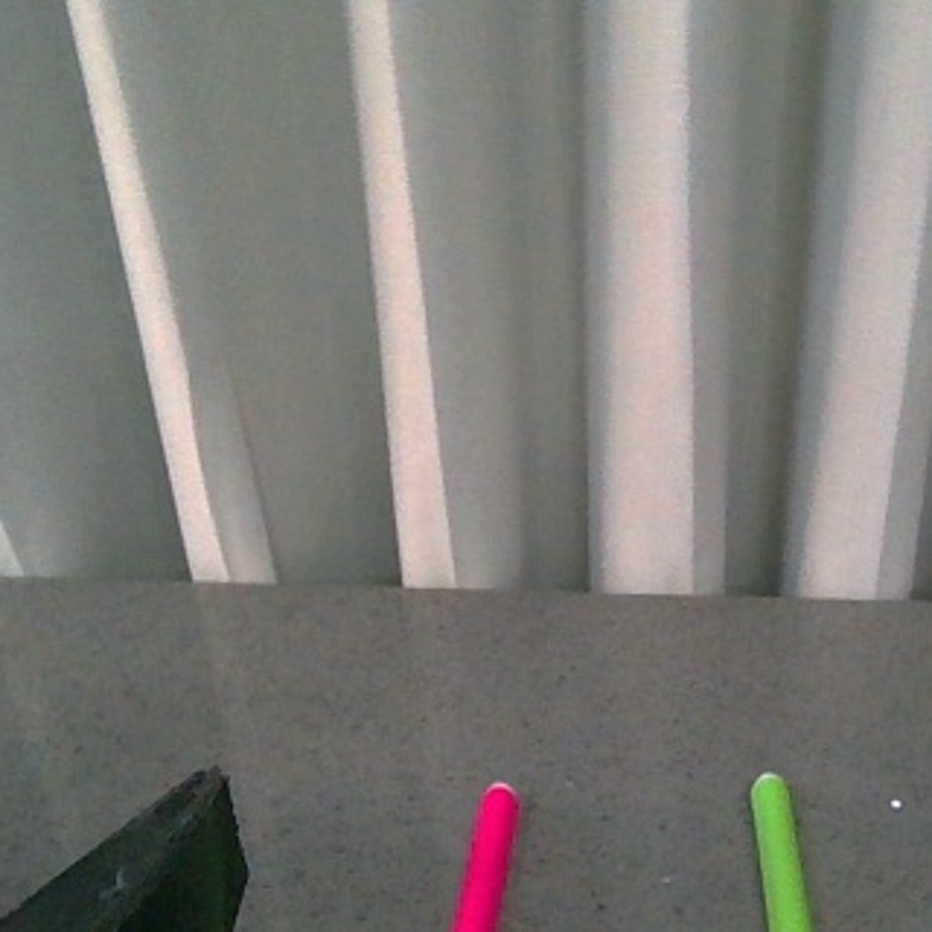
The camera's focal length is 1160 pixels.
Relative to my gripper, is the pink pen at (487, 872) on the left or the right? Should be left.
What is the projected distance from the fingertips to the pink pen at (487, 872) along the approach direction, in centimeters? About 25.1cm, forward only.
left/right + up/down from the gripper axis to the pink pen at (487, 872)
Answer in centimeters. Go 5.3cm left and 26.4cm down.
